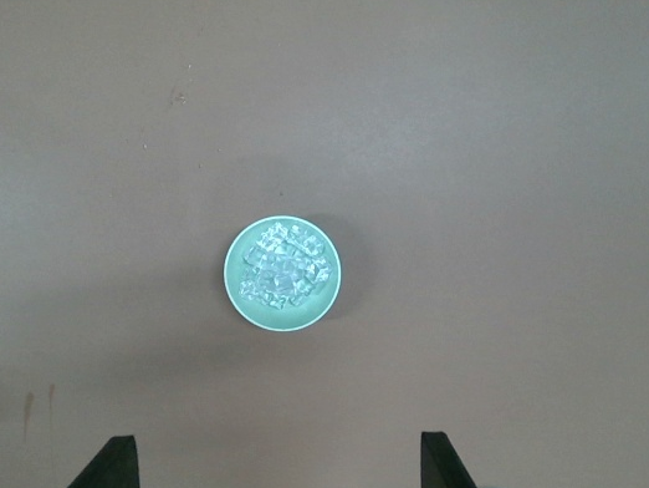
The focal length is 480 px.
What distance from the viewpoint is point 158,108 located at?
579mm

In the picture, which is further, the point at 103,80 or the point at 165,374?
the point at 165,374

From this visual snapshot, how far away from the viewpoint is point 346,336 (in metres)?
0.612

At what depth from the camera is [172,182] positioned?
589mm

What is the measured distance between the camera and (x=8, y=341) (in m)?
0.603

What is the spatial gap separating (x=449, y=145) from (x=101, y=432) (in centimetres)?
58.1

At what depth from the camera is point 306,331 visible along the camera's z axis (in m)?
0.610

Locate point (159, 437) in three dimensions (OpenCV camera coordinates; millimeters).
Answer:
(-219, 257, 620)

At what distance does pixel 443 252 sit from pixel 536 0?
31.1 centimetres

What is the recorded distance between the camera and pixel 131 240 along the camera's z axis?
0.594 metres

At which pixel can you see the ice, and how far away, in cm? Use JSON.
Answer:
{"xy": [280, 272], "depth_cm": 57.9}

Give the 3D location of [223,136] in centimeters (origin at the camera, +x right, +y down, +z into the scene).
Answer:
(-12.3, -13.0, 58.5)

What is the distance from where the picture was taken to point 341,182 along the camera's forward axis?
0.593 m

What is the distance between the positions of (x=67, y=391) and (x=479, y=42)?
2.214 ft

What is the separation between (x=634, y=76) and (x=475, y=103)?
19.1cm

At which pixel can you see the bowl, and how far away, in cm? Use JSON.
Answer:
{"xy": [282, 323], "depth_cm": 57.1}

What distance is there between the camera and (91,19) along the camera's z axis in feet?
1.858

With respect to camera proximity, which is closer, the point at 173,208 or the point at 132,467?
the point at 132,467

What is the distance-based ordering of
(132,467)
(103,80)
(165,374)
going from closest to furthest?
(132,467)
(103,80)
(165,374)
